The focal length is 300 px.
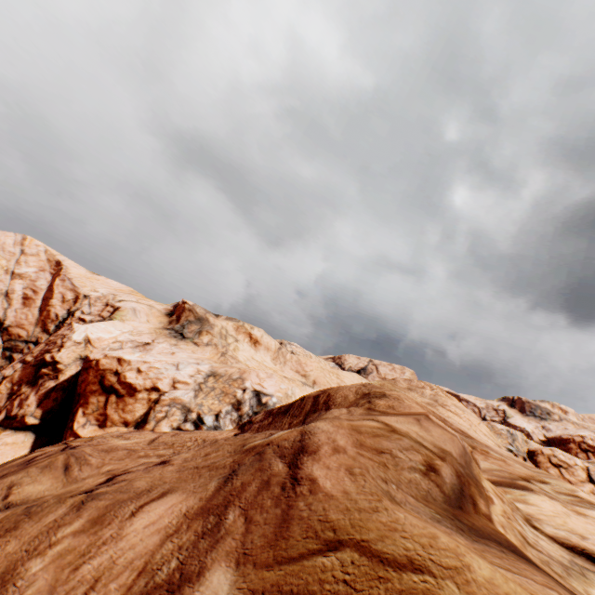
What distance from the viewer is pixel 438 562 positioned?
331cm

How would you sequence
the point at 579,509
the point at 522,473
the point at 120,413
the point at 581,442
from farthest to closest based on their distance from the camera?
the point at 581,442 > the point at 120,413 > the point at 522,473 > the point at 579,509

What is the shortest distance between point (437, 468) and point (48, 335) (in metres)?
40.2

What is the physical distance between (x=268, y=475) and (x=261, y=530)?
114cm

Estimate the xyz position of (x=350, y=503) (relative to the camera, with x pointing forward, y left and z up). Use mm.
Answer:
(4246, -763, -2939)

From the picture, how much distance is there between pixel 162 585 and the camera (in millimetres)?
3678

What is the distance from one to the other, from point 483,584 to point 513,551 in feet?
6.77

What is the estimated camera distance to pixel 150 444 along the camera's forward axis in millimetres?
9641

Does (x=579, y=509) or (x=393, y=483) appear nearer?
(x=393, y=483)

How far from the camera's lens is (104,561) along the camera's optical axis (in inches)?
156

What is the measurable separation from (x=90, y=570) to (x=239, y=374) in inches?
900

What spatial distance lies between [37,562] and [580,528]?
955 cm

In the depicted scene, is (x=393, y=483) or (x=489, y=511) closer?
(x=393, y=483)

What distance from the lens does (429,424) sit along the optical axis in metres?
7.75

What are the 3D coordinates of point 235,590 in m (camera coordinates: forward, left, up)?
(3.52, 0.73, -3.47)

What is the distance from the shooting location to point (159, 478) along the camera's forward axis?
6125mm

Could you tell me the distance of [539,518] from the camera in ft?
21.0

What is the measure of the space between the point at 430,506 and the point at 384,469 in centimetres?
87

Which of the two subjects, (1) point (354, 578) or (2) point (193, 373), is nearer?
(1) point (354, 578)

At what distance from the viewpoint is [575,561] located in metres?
5.33

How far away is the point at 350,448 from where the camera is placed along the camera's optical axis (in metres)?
6.14

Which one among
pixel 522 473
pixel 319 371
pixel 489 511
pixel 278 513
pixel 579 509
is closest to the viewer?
pixel 278 513

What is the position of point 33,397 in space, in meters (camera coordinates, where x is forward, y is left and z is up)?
(23.61, 20.99, -7.93)
